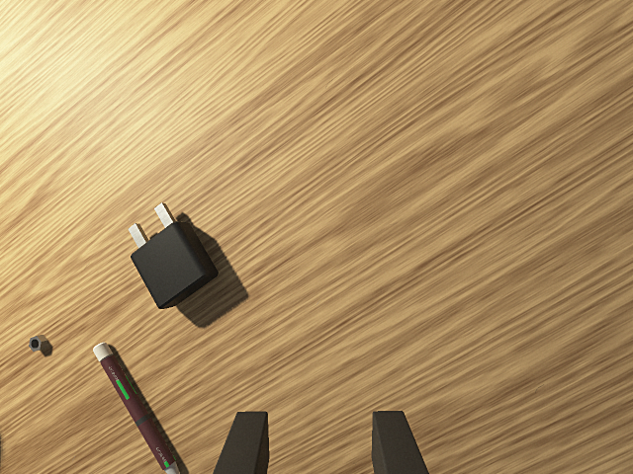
Query: Measured from the camera, is the plug near (171, 260) farther than the point at (69, 32)?
(A) No
(B) Yes
Result: A
Query: Measured from the camera, is the point at (521, 111) farther than the pen near (135, 409)?
(A) No
(B) Yes
Result: A
Query: Measured from the camera, is the nut near (41, 343) farther than the point at (340, 171)?
(A) Yes
(B) No
Result: A
Query: please estimate depth for the point at (154, 239)
(A) 0.240 m
(B) 1.891 m
(C) 0.478 m
(D) 0.950 m
Result: A
Query: Can you tell how far the point at (610, 39) is from the camera?
(A) 0.568 m
(B) 0.202 m
(C) 0.338 m
Result: B
Query: So how far away from us is the point at (416, 24) in this picture?
(A) 0.113 m
(B) 0.225 m
(C) 0.451 m
Result: B
Query: Camera distance of the point at (239, 130)?
(A) 0.249 m
(B) 0.417 m
Result: A
Query: How far from the pen near (135, 409) is the plug near (171, 260)?
(A) 0.096 m
(B) 0.173 m
Result: A
